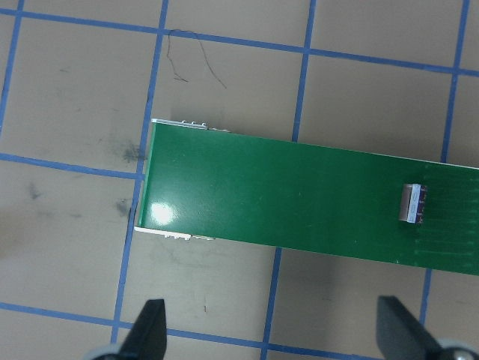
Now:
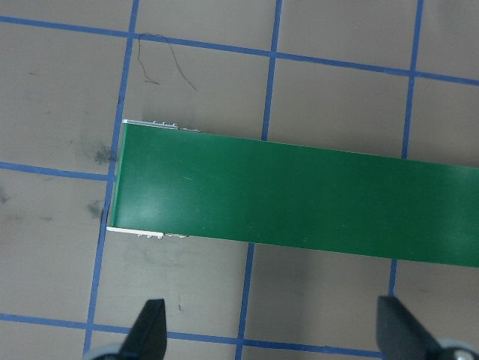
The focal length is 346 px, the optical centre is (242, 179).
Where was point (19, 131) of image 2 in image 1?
[50, 128]
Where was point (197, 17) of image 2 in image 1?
[228, 12]
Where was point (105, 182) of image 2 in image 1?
[134, 181]
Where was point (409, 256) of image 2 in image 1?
[447, 268]
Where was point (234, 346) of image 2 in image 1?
[259, 349]
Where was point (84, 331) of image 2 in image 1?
[110, 328]
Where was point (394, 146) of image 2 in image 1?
[433, 149]
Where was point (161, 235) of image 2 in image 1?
[188, 236]
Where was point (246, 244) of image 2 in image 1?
[273, 248]
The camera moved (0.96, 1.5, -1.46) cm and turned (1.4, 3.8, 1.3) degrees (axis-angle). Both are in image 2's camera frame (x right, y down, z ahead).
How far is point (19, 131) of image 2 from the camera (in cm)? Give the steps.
Match in image 1: (50, 128)
Lens distortion: small
Corrected for the turn = (50, 128) rotated by (-1.4, -3.8, -1.3) degrees = (18, 140)
Disparity in y = 140 - 131 = 9 px, too small to triangulate
Depth by eye ≈ 56.2 cm
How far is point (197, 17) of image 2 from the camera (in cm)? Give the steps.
Match in image 1: (228, 12)
Lens distortion: small
Corrected for the turn = (228, 12) rotated by (-1.4, -3.8, -1.3) degrees = (202, 22)
Disparity in x = 202 - 197 = 5 px, too small to triangulate
Depth by eye ≈ 58.7 cm
